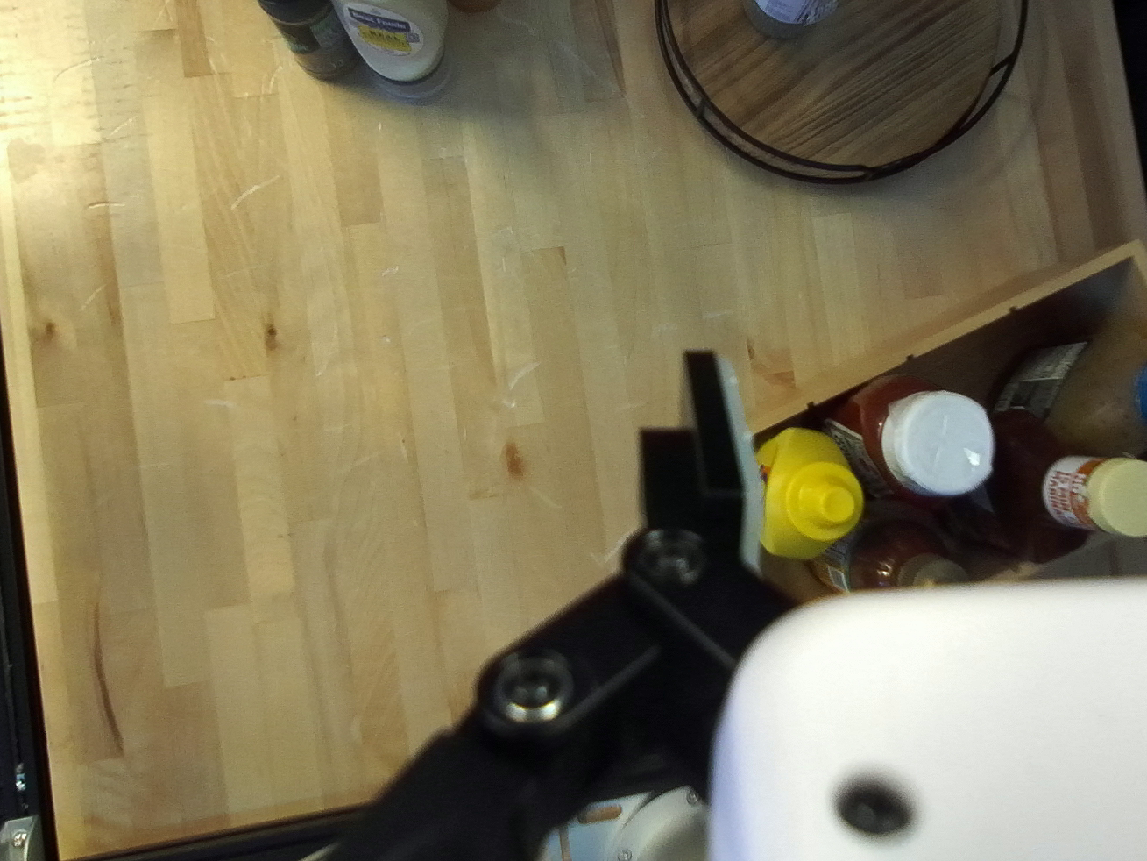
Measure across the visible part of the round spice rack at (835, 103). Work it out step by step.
True size ≈ 24.6 cm
Edges: (661, 48), (1021, 48)
Size in pixels = 1021 - 661 = 360 px
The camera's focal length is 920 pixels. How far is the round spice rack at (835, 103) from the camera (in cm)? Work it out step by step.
Depth = focal length * true size / size in pixels = 920 * 24.6 / 360 = 62.9 cm
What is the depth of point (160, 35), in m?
0.592
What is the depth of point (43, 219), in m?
0.579
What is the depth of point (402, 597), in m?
0.584
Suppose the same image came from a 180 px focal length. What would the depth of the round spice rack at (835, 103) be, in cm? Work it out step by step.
Depth = focal length * true size / size in pixels = 180 * 24.6 / 360 = 12.3 cm
